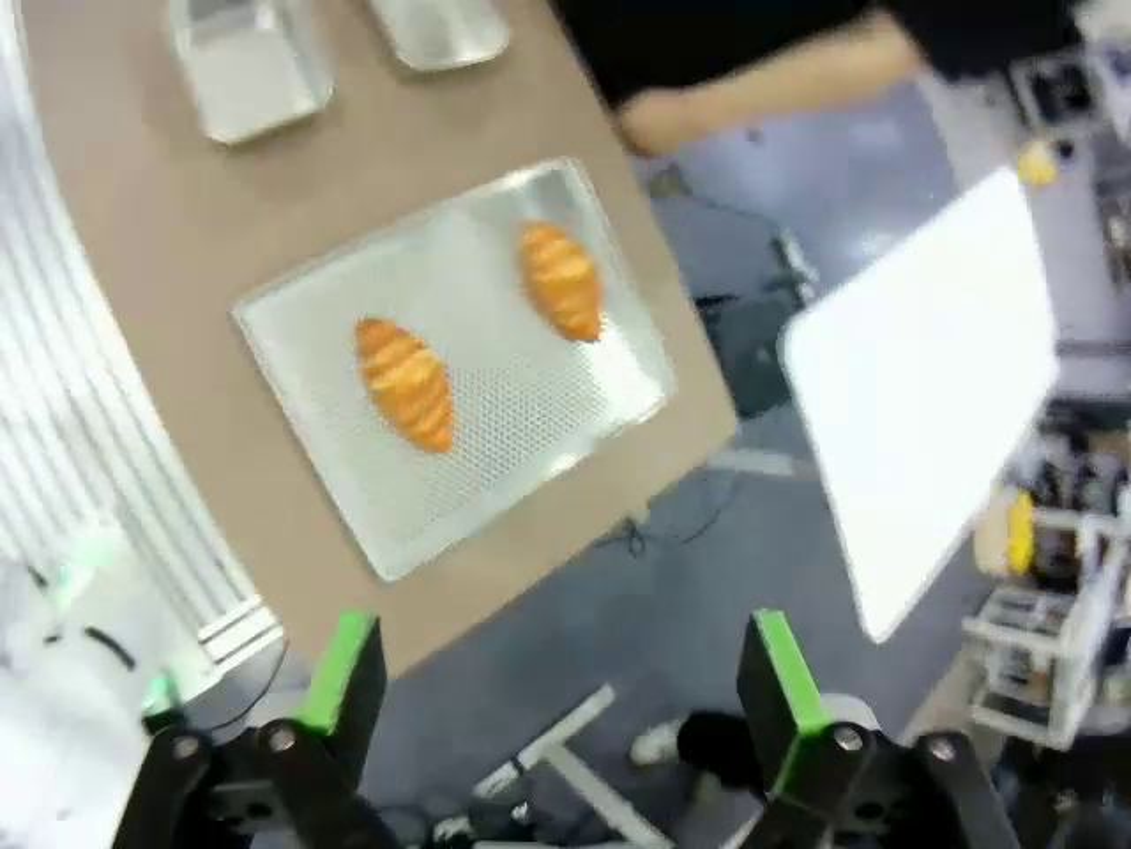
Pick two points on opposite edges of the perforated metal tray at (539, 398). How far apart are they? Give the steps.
Real size: about 30.8 cm
Opposite edges: (397, 224), (539, 485)
Apparent size = sqrt((539 - 397)^2 + (485 - 224)^2) = 297 px
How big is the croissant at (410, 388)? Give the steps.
Real size: about 13.9 cm
Opposite edges: (375, 318), (441, 450)
Apparent size = sqrt((441 - 375)^2 + (450 - 318)^2) = 148 px
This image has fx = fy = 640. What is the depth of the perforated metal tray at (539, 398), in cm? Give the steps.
Distance = focal length * real size / apparent size = 640 * 30.8 / 297 = 66.4 cm
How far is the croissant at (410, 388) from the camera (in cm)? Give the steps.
Distance = focal length * real size / apparent size = 640 * 13.9 / 148 = 60.1 cm
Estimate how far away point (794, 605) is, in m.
2.17
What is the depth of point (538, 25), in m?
0.67
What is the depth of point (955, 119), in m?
2.79
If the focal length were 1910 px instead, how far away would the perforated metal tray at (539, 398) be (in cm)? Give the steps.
Distance = focal length * real size / apparent size = 1910 * 30.8 / 297 = 198.1 cm
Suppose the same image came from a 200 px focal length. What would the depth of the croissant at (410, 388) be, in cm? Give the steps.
Distance = focal length * real size / apparent size = 200 * 13.9 / 148 = 18.8 cm
